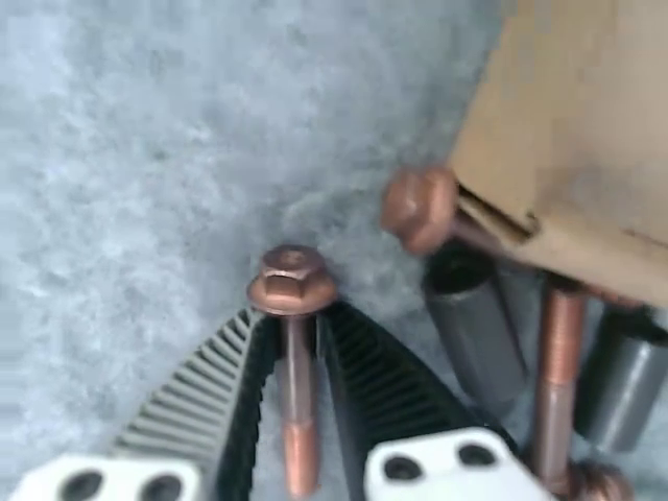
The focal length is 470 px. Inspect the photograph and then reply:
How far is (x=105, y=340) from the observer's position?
117 mm

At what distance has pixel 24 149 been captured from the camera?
101 mm

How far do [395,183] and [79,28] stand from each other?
7.0cm

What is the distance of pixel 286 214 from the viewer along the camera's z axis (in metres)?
0.109

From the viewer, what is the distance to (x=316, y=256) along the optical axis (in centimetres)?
11.0

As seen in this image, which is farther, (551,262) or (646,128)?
(646,128)

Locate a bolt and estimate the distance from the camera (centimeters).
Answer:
(293, 287), 10.5 centimeters

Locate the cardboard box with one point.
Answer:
(564, 125)

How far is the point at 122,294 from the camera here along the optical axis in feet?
0.372

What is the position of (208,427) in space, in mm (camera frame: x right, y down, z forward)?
(-22, 30, 83)

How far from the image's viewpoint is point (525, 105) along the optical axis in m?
0.090

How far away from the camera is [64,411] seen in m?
0.123

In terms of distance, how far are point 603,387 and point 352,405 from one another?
0.251 ft

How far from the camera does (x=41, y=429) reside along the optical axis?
12.5 centimetres

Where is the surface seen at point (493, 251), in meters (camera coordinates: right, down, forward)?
(0.038, -0.001, 0.111)

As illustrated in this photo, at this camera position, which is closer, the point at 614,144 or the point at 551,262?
the point at 551,262

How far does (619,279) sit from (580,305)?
0.028m

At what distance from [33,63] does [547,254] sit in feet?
0.344
